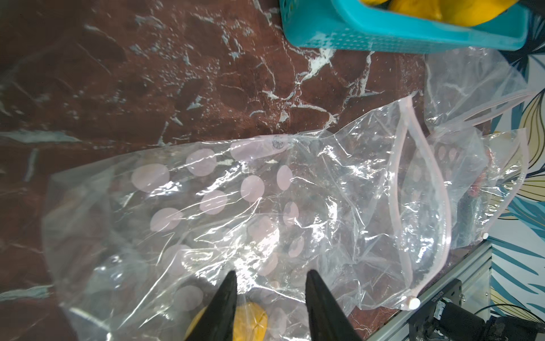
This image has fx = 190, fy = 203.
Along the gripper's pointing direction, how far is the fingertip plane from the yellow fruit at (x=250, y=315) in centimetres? 4.7 cm
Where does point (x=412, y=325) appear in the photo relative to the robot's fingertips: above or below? below
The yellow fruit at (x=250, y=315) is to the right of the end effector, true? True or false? false
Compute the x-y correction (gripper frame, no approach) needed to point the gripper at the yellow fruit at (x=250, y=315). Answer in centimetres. 2.2 cm left, then 12.2 cm down
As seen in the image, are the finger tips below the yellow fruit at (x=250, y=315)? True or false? false
